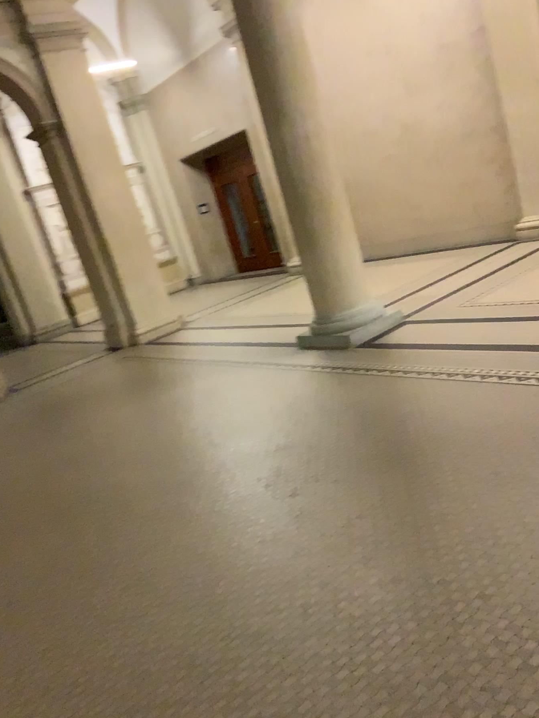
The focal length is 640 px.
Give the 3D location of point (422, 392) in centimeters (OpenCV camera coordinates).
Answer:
(95, 21, 399)

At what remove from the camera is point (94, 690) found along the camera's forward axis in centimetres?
218

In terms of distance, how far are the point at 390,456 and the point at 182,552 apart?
115 cm

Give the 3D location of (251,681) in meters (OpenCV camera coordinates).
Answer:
(-0.06, 1.02, 2.02)

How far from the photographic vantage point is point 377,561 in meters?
2.44

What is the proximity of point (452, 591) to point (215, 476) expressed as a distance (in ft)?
5.81

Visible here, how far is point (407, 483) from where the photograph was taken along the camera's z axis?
2.96 meters

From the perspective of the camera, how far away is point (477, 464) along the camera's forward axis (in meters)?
2.93

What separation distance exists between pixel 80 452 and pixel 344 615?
3073 mm

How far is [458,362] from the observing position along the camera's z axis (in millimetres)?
4302

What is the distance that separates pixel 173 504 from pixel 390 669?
5.86 ft

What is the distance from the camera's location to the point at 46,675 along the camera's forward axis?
2.34 meters

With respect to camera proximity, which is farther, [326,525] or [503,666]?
[326,525]

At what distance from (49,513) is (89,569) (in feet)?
3.06

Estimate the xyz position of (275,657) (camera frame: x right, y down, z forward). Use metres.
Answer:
(0.02, 0.97, 2.09)

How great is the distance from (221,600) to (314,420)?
70.0 inches

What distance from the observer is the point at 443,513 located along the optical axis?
263cm

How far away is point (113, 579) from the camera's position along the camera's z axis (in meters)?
2.85

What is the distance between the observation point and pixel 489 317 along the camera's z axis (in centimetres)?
501
